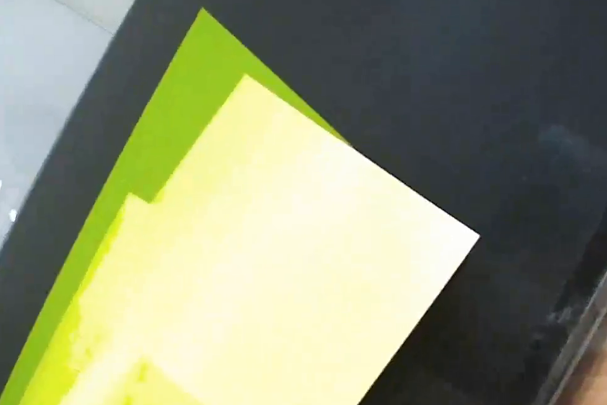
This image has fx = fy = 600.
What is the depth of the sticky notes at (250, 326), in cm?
16.2
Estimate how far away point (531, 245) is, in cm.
16.1
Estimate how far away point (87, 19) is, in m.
2.586
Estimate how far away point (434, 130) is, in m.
0.160
